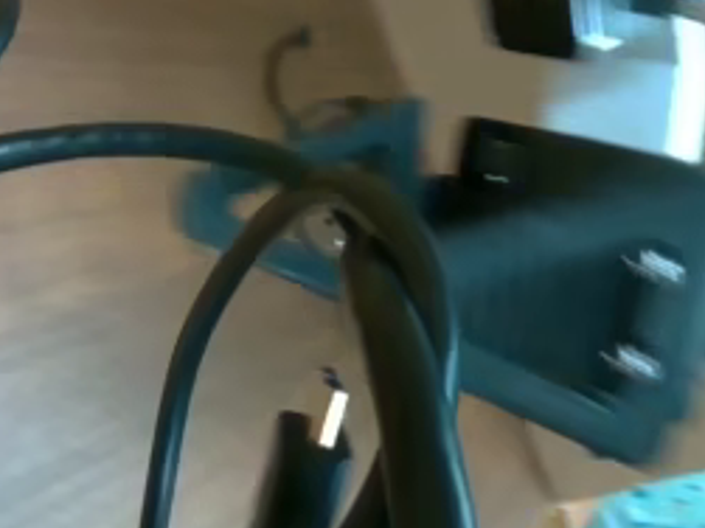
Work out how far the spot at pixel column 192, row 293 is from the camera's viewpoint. The camera is 62.8 cm from the spot at pixel column 192, row 293.
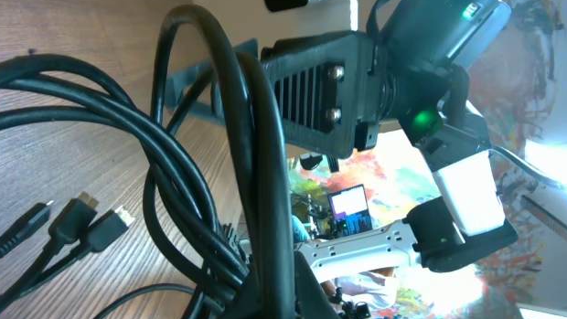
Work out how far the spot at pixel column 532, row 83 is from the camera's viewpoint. The camera is 229.5 cm from the spot at pixel column 532, row 83.
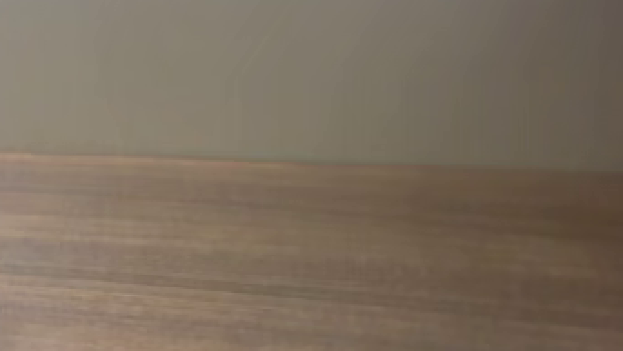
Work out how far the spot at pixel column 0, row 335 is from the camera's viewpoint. The camera is 35.5 cm from the spot at pixel column 0, row 335.
